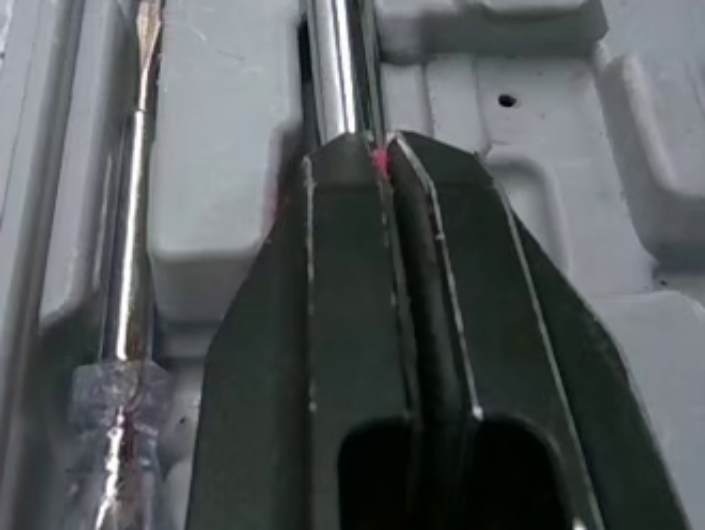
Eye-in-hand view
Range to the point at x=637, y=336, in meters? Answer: 0.094
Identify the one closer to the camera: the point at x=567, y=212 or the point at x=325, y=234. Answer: point at x=325, y=234
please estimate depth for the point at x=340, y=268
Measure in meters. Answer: 0.070
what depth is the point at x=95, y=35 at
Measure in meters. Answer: 0.114
